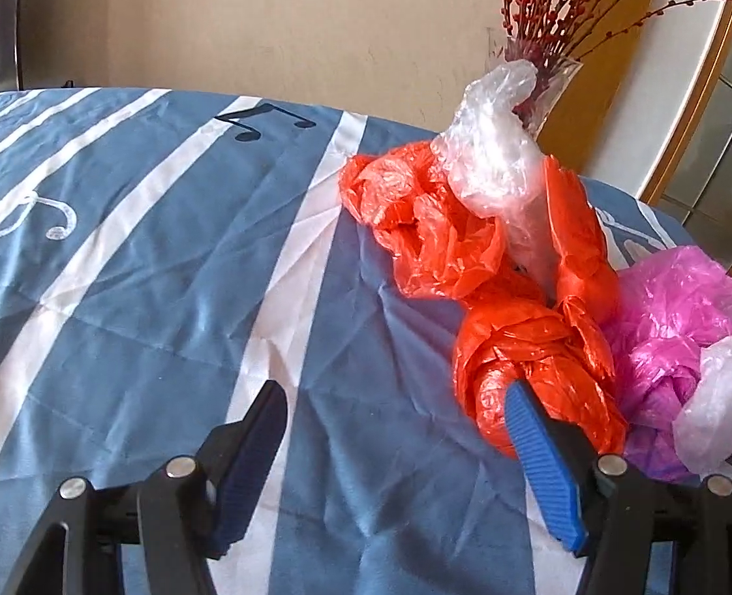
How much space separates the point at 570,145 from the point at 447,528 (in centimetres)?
86.6

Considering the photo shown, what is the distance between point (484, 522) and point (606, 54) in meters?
0.87

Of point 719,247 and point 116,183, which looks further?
point 719,247

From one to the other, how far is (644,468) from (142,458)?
0.754 ft

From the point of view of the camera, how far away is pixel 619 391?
0.17 meters

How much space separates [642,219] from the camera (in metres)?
0.40

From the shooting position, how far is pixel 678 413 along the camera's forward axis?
0.462 ft

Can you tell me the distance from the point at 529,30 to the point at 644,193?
0.67 m

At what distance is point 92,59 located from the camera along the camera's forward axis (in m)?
0.70

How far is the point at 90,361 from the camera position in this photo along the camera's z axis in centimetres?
15.8

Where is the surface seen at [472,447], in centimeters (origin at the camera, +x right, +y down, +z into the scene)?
(4.6, 6.7, 16.6)

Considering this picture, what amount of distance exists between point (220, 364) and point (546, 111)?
495 millimetres

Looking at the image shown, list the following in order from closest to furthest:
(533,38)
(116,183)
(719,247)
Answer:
(116,183)
(533,38)
(719,247)

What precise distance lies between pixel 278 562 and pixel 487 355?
119 millimetres

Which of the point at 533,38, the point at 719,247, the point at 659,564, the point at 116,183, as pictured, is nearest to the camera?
the point at 659,564

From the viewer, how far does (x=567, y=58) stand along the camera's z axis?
1.280ft

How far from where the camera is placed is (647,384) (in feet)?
0.51

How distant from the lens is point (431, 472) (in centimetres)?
15.5

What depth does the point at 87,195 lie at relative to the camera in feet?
0.80

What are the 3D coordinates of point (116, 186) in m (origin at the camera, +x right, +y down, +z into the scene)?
(-0.194, -0.084, 0.258)

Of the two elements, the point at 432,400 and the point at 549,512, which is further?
the point at 432,400

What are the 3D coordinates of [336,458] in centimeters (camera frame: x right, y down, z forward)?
(-1.3, 6.5, 15.3)

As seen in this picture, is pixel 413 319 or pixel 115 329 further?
pixel 413 319
